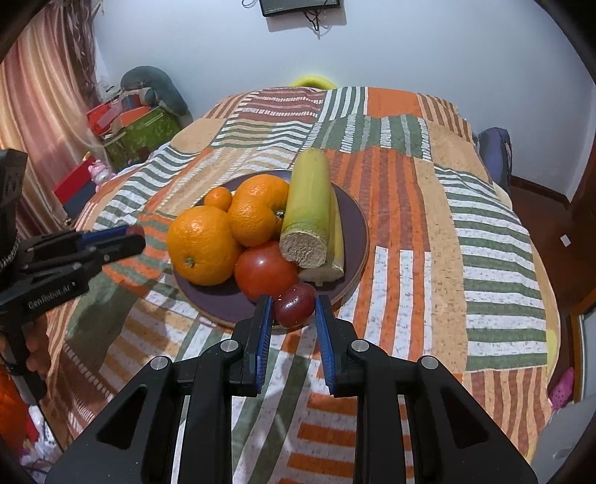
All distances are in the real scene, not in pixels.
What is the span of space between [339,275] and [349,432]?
11.9cm

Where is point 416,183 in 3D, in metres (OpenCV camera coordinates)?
(0.159, -0.080, 0.255)

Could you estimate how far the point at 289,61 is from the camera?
3.157 ft

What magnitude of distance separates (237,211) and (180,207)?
0.174 meters

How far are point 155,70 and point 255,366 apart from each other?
1.750m

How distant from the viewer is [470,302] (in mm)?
151

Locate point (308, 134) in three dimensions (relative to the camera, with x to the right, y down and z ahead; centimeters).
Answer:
(3.1, -20.5, 38.7)

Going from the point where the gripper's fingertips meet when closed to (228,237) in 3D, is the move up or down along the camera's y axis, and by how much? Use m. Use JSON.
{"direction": "up", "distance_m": 0.043}

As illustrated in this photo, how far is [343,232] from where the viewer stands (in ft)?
0.687

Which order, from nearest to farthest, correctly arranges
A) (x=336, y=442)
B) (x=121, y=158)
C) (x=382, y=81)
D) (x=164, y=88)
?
(x=336, y=442), (x=382, y=81), (x=164, y=88), (x=121, y=158)

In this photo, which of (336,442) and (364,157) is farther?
(364,157)

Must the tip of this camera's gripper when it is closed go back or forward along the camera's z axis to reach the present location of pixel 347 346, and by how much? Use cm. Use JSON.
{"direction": "back", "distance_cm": 5.1}

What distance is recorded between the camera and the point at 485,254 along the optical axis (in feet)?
0.563

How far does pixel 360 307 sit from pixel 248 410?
4.60 inches

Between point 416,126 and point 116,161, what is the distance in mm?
1790

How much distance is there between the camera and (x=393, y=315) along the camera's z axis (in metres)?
0.163

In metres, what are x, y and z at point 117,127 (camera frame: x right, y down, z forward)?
(-1.119, -0.765, 1.011)

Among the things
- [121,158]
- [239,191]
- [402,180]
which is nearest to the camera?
[239,191]

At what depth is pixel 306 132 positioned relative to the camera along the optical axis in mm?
391

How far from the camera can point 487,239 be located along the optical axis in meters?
0.181

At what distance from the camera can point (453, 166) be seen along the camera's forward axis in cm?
28.1

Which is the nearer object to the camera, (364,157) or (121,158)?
(364,157)

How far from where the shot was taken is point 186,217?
16.8cm

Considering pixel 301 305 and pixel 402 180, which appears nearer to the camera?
pixel 301 305

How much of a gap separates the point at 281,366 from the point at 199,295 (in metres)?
0.093

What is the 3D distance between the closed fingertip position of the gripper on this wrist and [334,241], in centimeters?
6.8

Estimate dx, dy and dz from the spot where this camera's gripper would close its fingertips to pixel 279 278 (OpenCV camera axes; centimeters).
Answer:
(-1.0, -1.4, 3.2)
